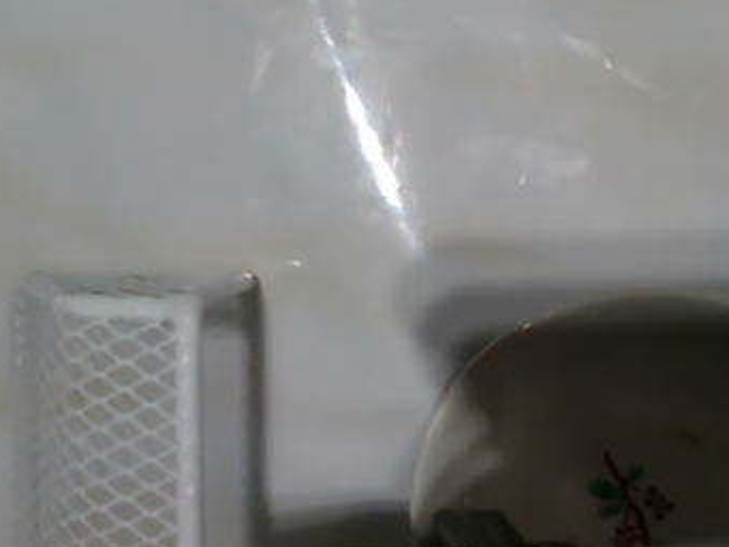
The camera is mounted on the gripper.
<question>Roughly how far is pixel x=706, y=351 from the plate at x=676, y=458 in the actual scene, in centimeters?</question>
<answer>It comes to 2.4 centimeters.</answer>
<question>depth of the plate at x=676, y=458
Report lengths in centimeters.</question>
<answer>Close to 21.3 centimeters.</answer>
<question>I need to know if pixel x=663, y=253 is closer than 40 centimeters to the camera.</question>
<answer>Yes</answer>
